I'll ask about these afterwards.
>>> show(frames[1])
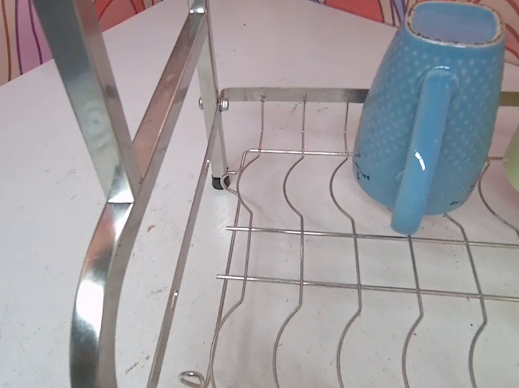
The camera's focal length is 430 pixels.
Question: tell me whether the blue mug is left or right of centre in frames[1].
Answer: Right

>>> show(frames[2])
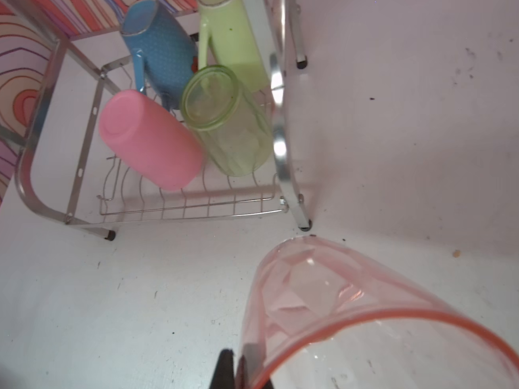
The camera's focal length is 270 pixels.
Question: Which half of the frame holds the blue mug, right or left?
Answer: Left

